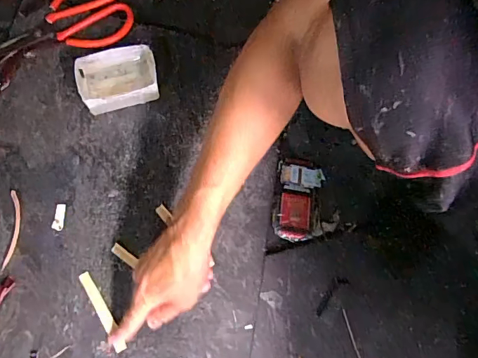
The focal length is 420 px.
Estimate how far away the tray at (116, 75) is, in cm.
55.9
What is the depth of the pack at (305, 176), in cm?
59.1
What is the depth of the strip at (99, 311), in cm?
49.5
